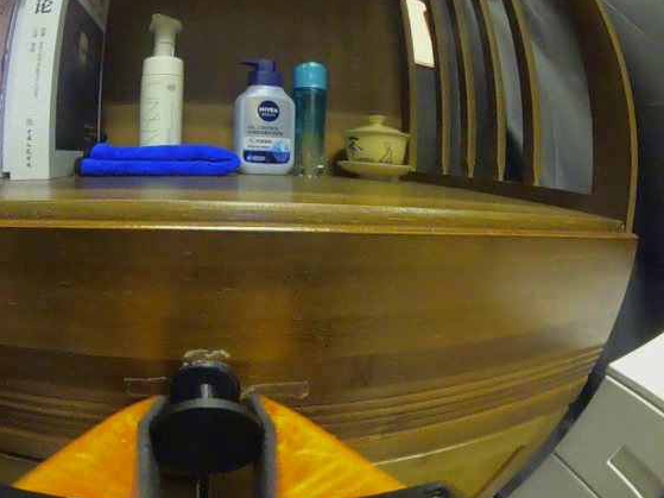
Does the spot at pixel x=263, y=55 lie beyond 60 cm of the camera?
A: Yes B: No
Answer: B
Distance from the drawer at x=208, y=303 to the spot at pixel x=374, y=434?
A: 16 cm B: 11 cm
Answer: B
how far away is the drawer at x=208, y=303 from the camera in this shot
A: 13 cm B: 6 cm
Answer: A
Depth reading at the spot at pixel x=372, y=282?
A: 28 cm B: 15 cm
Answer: B
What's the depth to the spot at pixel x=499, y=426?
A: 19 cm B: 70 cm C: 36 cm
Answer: A
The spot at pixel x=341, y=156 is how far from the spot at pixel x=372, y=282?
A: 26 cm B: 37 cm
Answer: B
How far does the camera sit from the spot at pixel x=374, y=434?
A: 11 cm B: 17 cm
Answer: B
